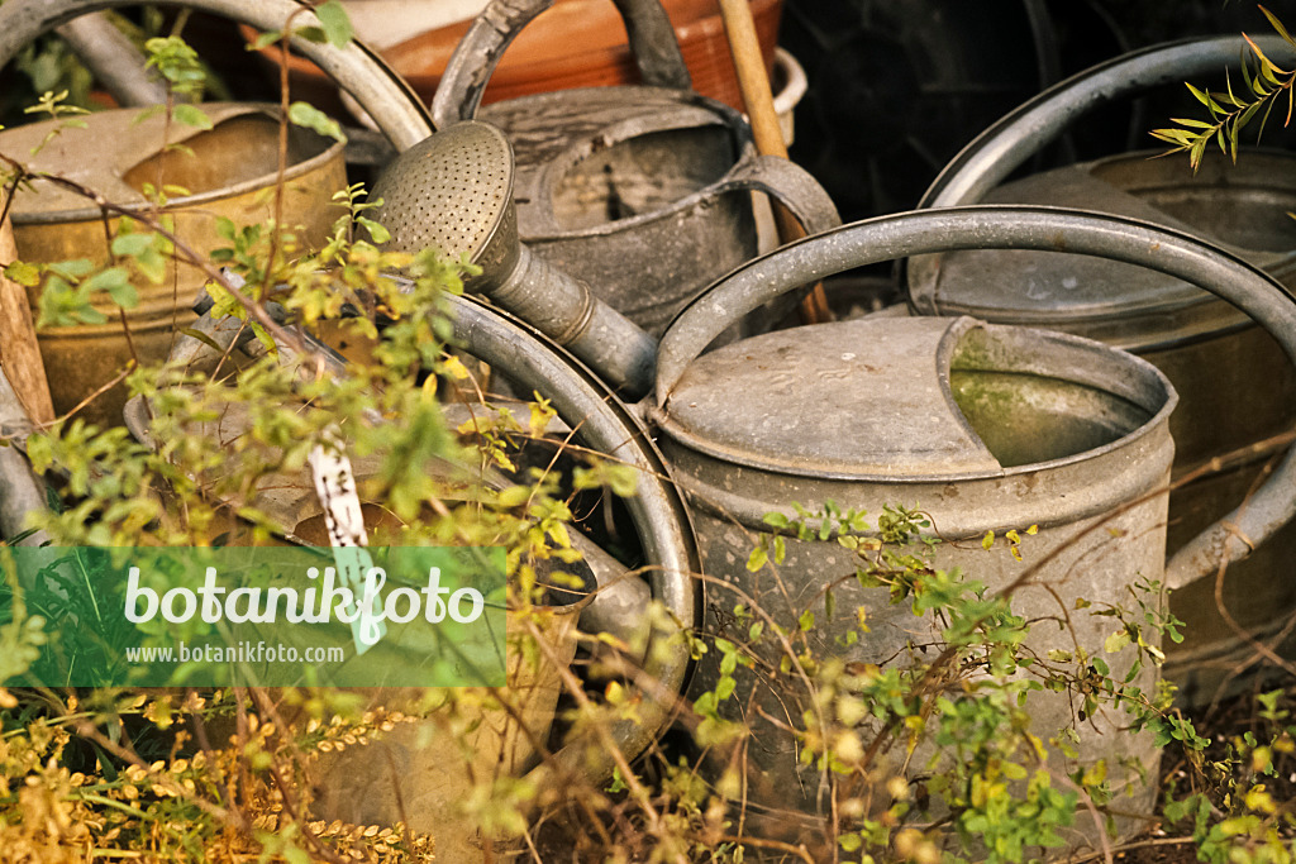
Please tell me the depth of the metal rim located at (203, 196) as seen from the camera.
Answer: about 99.6 cm
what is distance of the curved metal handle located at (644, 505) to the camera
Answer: about 88.7 cm
